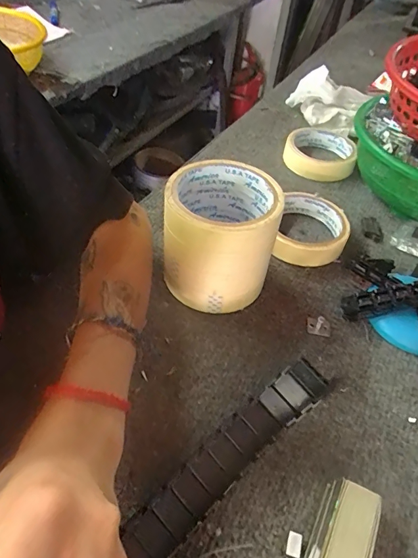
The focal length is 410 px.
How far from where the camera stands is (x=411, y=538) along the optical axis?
0.250 metres

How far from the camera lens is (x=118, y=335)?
25.1cm

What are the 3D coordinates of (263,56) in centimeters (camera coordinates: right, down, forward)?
(20.4, -82.7, 152.1)

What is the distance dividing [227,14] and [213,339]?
1.236m

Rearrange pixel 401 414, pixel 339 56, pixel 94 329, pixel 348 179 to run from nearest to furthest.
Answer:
1. pixel 94 329
2. pixel 401 414
3. pixel 348 179
4. pixel 339 56

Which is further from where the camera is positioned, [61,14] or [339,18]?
[339,18]

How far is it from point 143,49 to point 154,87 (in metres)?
0.275

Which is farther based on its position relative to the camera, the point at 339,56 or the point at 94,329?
the point at 339,56

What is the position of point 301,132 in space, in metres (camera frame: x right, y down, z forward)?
(0.125, -0.196, 0.549)

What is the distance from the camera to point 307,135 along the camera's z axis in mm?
553

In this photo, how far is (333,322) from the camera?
1.171ft

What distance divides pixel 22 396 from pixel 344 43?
0.870m

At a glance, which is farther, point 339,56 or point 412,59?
point 339,56

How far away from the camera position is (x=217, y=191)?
36.0 cm

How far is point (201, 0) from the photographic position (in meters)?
1.314

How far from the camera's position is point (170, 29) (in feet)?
3.459

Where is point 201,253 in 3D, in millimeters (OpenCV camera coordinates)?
(-6, -19, 302)

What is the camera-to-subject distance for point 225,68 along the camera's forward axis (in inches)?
62.29

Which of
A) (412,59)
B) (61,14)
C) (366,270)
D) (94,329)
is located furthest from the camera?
(61,14)

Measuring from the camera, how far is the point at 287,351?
0.335 m

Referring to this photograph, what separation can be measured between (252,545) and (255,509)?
0.019 metres

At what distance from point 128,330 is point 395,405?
0.209m

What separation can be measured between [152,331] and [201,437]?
95 millimetres
